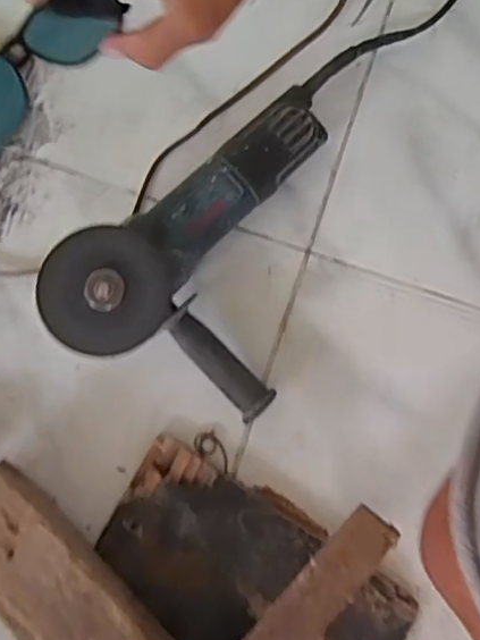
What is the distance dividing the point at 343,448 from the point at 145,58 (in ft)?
1.238

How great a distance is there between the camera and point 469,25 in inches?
24.56

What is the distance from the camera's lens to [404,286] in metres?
0.625

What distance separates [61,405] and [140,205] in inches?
7.61

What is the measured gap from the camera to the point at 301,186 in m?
0.641

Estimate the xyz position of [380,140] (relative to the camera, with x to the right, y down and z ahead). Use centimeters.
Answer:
(13.6, -17.5, 63.3)

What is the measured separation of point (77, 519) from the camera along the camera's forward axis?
62.9 cm

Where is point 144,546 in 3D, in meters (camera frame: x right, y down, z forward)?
(-0.076, 0.176, 0.609)

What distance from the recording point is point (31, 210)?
659mm

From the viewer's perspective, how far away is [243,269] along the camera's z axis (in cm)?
63.7

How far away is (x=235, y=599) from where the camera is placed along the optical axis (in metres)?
0.603

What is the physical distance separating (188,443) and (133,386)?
0.231ft

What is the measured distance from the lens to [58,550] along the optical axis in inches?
22.70

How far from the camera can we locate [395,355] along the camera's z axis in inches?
24.42

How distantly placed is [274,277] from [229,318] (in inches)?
2.16

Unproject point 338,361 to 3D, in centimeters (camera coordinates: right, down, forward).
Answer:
(8.9, 3.1, 62.3)
